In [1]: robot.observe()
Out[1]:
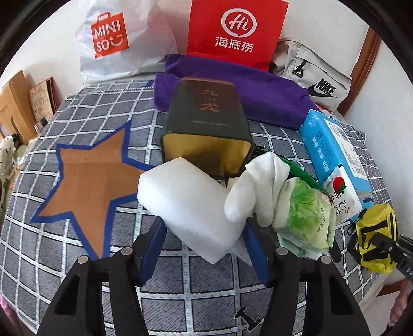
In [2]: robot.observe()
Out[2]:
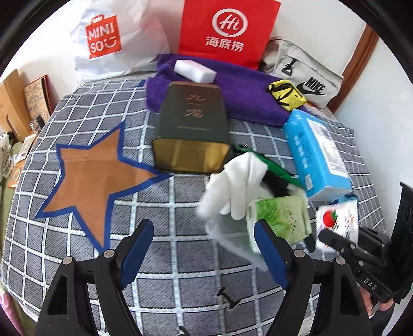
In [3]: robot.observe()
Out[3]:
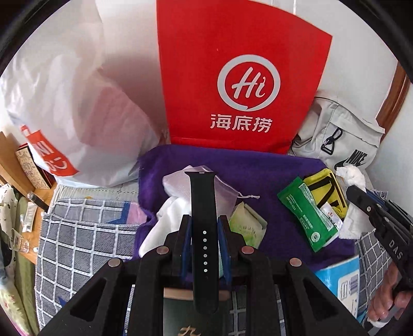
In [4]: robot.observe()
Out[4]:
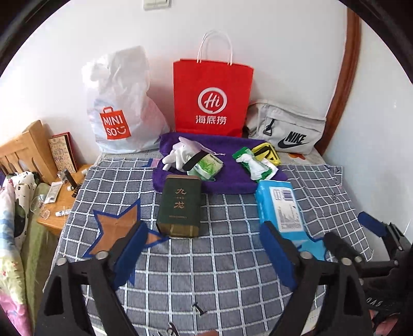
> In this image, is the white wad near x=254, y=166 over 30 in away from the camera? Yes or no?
no
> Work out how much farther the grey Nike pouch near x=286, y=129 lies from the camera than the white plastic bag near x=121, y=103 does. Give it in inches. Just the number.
6.2
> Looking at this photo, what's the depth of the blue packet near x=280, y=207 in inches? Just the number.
12.3
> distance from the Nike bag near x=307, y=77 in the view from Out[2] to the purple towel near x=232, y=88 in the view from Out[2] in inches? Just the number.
10.9
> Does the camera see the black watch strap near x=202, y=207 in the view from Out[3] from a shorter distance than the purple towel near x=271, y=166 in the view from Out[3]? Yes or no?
yes
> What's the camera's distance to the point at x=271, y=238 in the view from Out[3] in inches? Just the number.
8.5
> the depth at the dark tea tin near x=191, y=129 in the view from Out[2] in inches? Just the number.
5.9
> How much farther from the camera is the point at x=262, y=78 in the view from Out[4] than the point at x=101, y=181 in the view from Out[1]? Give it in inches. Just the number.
12.9
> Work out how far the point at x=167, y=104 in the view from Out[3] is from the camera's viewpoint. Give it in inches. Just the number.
8.0
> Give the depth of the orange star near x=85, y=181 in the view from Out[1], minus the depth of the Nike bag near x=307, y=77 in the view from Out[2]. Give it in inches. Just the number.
-7.6
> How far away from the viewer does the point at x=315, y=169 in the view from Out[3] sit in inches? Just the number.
10.7
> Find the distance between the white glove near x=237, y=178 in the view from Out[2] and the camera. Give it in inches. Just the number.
6.2
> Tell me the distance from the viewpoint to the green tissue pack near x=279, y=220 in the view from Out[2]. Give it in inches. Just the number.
5.5
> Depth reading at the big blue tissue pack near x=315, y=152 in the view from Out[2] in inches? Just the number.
7.5
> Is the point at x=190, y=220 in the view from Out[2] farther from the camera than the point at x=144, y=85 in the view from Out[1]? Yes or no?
no
